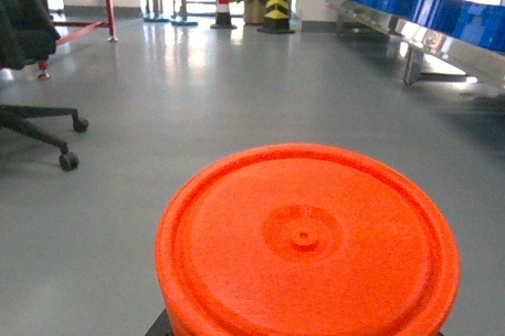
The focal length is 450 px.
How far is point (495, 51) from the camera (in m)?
1.571
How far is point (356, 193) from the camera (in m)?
0.072
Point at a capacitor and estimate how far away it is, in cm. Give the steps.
Position in the image: (307, 270)
Opposite edges: (167, 311), (450, 311)
Apparent size = 450 - 167 = 283 px
Actual size ~ 4.0 cm
Depth = focal length * actual size / apparent size = 450 * 4.0 / 283 = 6.4 cm
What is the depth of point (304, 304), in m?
0.061
